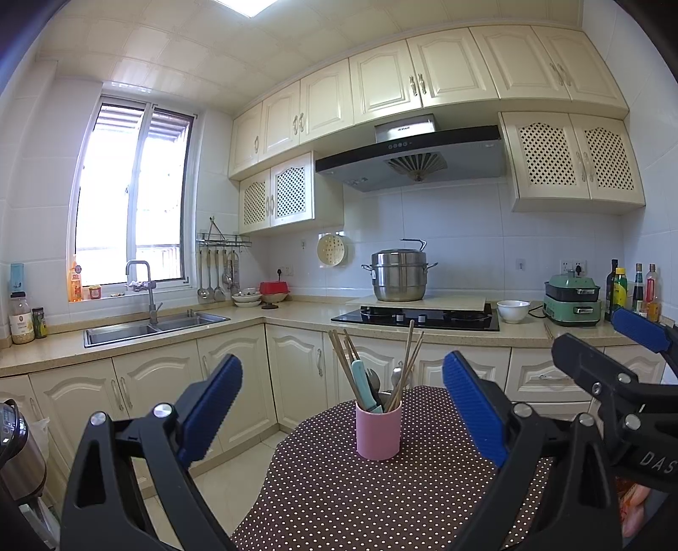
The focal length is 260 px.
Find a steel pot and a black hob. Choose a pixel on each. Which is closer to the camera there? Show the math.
Steel pot: pixel (398, 270), depth ≈ 119.6 cm
Black hob: pixel (467, 320), depth ≈ 105.0 cm
Comparison: 105.0 < 119.6
Answer: black hob
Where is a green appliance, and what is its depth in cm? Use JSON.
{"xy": [563, 303], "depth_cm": 74.8}
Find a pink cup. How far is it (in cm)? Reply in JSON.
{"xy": [377, 431], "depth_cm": 38.9}
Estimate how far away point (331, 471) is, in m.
0.368
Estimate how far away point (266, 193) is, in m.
1.727
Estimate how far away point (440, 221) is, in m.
1.405
